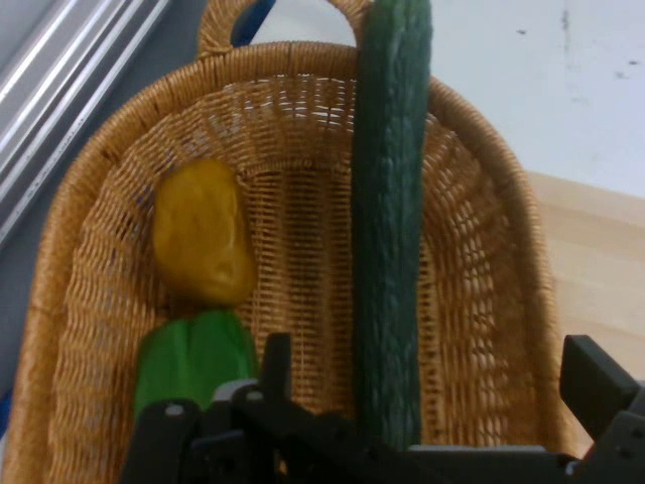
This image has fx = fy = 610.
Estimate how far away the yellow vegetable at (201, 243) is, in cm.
36.7
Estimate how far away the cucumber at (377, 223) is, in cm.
31.8
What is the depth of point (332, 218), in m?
0.399
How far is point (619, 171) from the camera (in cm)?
41.6
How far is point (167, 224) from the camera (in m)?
0.345
